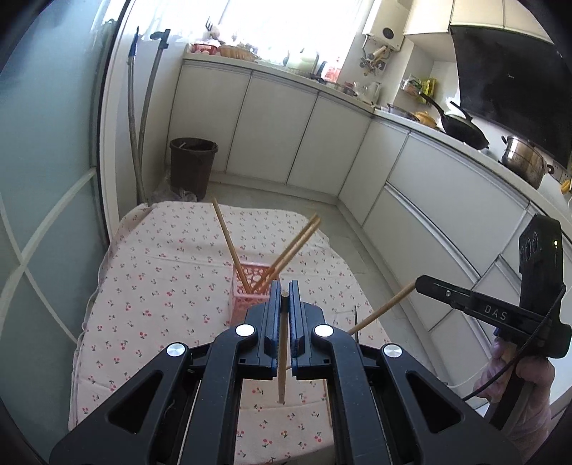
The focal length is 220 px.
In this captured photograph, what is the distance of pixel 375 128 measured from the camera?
1.191 metres

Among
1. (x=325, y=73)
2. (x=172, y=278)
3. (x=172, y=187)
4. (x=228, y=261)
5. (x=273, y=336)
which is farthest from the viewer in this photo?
(x=325, y=73)

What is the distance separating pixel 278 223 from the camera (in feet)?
2.203

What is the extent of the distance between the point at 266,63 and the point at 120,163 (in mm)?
1384

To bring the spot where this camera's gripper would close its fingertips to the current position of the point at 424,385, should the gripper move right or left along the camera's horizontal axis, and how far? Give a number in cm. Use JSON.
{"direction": "right", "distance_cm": 4.2}

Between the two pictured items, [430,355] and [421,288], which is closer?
[421,288]

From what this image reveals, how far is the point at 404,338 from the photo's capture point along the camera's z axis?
765mm

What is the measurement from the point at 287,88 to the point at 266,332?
1283 mm

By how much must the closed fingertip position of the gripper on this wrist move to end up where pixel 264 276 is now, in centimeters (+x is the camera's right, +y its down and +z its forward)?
(-3.6, 3.8, 24.0)

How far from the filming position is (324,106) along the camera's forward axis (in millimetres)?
1140

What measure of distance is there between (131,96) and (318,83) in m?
1.009

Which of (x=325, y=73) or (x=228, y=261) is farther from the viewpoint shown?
(x=325, y=73)

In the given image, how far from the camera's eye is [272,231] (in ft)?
2.053

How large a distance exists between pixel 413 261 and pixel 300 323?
0.969 m

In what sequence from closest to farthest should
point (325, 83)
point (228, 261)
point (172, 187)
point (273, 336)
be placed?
point (273, 336)
point (228, 261)
point (172, 187)
point (325, 83)

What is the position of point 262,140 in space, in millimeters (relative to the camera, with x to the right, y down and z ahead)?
(-138, -549, 1211)

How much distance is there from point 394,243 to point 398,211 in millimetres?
161

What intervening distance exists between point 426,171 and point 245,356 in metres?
1.055

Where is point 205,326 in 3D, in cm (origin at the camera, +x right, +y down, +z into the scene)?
(-14.1, 16.1, 34.1)

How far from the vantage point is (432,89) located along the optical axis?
3.846ft

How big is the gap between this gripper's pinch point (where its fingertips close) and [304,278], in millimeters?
399

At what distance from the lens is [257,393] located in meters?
0.272

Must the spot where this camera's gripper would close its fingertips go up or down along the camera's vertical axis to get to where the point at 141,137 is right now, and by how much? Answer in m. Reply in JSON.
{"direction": "up", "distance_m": 0.340}

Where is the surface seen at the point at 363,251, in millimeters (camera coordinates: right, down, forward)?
(446, 107, 1225)

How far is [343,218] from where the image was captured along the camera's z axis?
1495 mm

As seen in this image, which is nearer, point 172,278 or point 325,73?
point 172,278

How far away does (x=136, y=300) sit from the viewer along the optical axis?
0.323 meters
